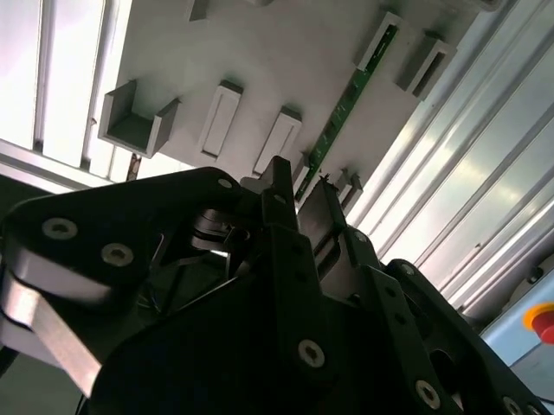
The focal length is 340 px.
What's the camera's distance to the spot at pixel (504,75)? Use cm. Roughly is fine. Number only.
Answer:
24
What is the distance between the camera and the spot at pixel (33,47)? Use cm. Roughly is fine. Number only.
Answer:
25
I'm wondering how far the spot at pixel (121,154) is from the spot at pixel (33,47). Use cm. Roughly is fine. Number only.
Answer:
9
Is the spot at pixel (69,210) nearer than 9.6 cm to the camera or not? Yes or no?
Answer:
yes
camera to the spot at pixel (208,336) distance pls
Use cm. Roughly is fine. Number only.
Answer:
7
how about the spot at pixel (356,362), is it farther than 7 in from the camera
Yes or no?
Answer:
no
